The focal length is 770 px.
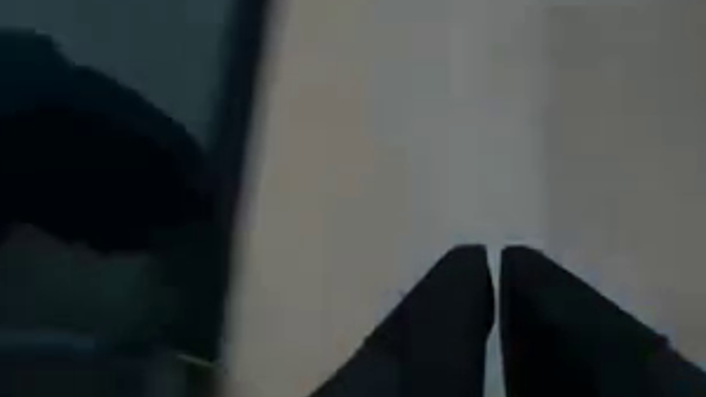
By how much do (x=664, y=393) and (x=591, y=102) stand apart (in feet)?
0.937

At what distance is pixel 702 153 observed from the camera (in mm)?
315

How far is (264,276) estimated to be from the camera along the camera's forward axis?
319 millimetres

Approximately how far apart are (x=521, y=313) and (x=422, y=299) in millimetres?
11

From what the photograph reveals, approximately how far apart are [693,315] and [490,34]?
15.3 cm

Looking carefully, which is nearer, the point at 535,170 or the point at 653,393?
the point at 653,393

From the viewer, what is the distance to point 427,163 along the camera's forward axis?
329mm

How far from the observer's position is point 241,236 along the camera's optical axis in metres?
0.327

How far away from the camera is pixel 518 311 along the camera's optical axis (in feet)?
0.280

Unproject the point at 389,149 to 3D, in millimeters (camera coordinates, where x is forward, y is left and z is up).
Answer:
(334, -17, 22)

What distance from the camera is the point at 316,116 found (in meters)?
0.346

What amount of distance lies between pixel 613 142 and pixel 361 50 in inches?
4.82

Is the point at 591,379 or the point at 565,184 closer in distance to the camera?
the point at 591,379

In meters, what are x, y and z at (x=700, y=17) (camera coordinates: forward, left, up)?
(0.340, -0.163, 0.085)

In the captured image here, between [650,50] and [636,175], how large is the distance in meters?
0.064

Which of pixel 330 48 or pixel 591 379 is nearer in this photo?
pixel 591 379

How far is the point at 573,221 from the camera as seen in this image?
1.019 feet

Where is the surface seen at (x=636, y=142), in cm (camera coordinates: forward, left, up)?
(32.0, -12.3, 2.4)

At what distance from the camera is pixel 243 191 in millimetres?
336

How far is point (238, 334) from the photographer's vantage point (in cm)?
31.0

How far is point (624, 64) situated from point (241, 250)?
189 mm
